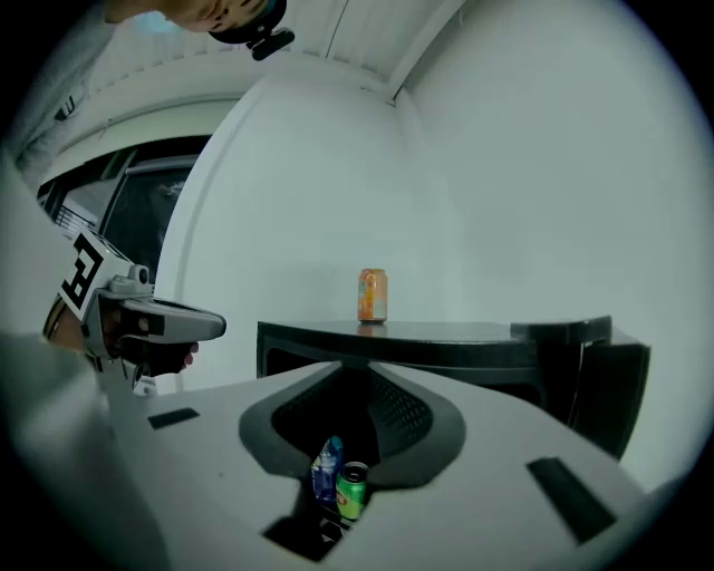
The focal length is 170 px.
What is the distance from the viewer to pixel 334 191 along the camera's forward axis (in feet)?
2.12

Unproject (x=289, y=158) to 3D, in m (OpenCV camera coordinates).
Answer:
(-0.288, -0.536, 0.602)

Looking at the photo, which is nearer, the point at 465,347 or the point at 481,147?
the point at 465,347

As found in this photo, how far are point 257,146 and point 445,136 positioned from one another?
88.8cm

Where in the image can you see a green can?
(350,491)

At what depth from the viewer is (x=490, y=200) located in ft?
1.54

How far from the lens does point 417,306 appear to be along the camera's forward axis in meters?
0.69

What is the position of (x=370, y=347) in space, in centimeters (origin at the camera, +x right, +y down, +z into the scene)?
(1.3, 5.8, 14.7)

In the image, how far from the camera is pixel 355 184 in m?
0.69

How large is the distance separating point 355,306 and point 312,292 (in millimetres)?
158

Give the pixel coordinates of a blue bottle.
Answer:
(327, 470)

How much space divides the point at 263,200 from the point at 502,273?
86.0cm

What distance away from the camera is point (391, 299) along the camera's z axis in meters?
0.65

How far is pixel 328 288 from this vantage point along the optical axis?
22.78 inches

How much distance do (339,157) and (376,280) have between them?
2.257 feet

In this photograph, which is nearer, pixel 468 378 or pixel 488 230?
pixel 468 378

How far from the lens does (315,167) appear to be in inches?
25.02

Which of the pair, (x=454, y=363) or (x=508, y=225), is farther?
(x=508, y=225)

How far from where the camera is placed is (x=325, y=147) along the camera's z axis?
0.67 metres
